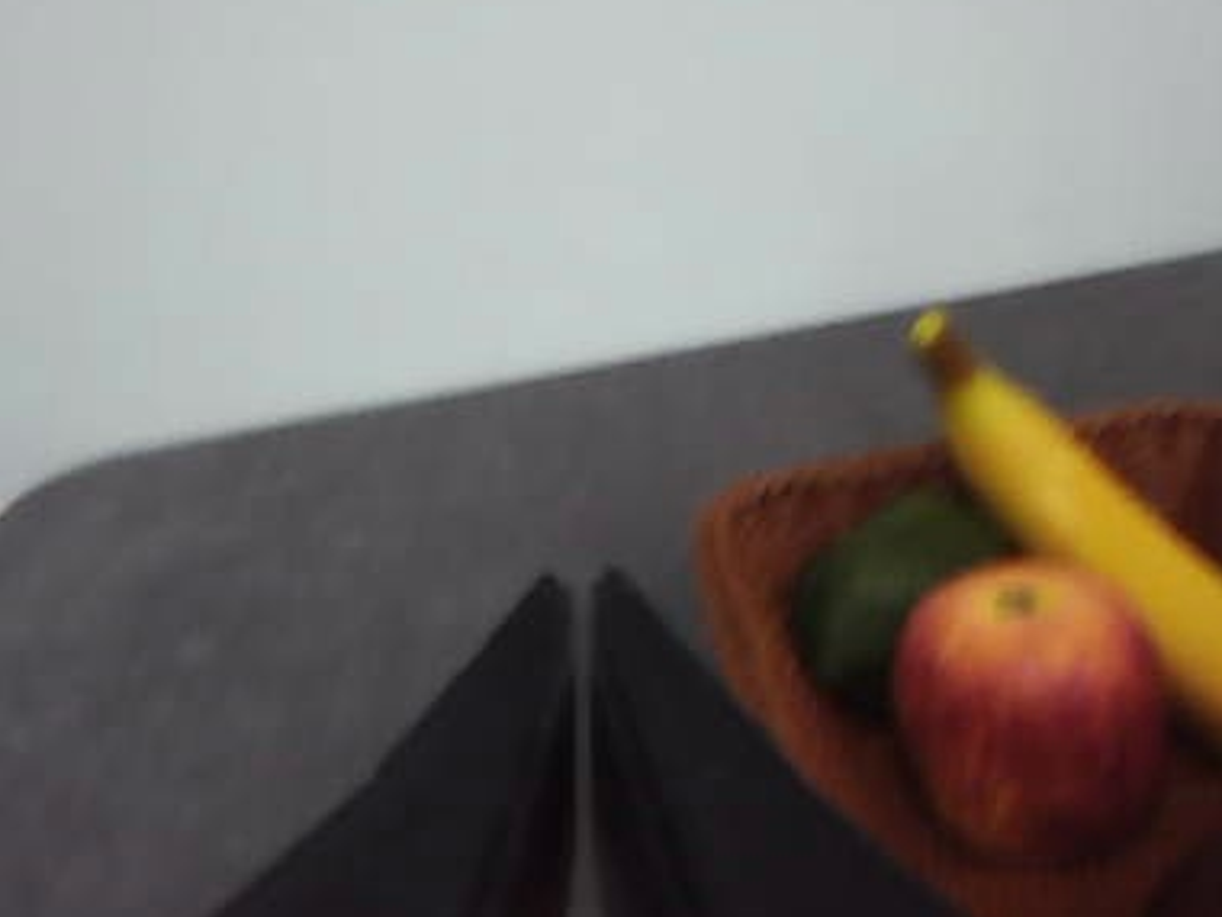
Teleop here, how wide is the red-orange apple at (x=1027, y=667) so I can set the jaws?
I'd estimate 6.5 cm.
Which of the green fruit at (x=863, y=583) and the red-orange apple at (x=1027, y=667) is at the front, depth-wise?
The closer one is the red-orange apple.
